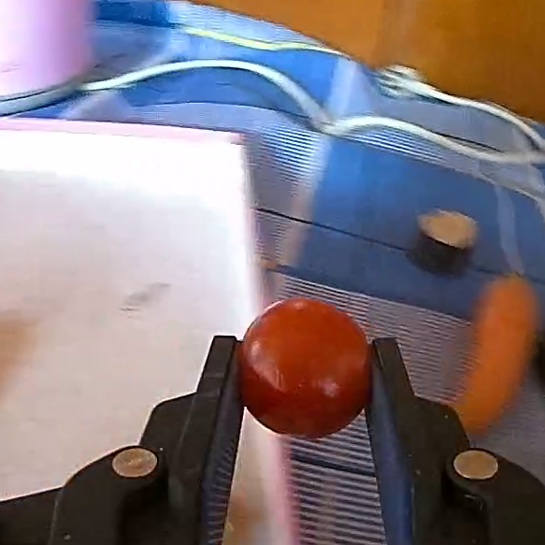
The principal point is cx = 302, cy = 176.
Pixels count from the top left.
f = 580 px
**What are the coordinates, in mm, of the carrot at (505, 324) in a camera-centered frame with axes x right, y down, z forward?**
(92, 55, 243)

